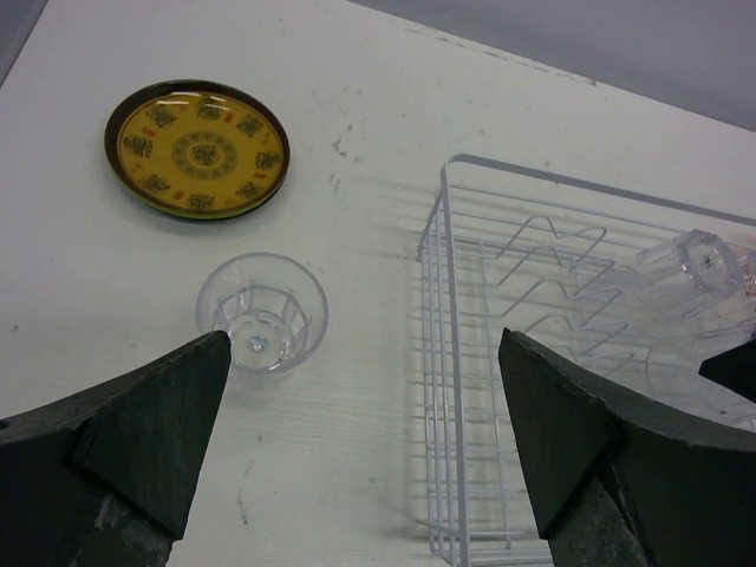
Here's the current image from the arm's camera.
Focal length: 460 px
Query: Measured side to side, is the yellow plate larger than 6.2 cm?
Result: yes
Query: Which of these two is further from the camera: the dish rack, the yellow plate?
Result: dish rack
